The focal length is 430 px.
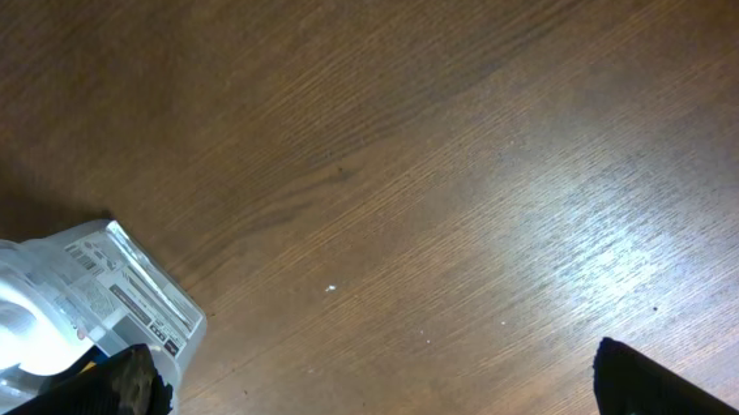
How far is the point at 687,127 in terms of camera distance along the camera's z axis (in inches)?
11.66

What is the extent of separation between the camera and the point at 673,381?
0.235 ft

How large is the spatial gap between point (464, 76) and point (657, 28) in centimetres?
12.9

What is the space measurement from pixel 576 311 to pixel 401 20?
249 mm

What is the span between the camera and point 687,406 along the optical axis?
0.066m

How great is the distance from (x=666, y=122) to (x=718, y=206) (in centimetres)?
7.8

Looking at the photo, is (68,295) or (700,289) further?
(700,289)

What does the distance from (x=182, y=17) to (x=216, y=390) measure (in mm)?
275

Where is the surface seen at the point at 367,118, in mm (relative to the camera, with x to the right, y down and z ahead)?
(-1, -60, 285)

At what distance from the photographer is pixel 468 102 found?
286 mm

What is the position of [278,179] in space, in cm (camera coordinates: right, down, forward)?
(-6.3, -1.9, 29.3)

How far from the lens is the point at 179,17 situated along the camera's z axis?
26.5cm

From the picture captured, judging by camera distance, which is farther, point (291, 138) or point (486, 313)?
point (486, 313)

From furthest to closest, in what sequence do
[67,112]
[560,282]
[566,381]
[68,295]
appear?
[566,381] > [560,282] > [67,112] > [68,295]

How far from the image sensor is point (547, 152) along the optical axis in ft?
0.972

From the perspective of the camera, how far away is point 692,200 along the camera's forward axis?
1.015 ft

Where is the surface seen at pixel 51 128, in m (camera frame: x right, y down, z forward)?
(-0.214, -0.053, 0.277)

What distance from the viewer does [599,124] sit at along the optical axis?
0.961ft

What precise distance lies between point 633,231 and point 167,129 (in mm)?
338

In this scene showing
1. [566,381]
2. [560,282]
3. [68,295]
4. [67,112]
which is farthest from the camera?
[566,381]

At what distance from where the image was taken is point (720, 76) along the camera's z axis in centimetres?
28.9

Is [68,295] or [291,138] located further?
[291,138]

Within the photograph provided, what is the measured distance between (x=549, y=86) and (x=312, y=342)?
0.820 ft
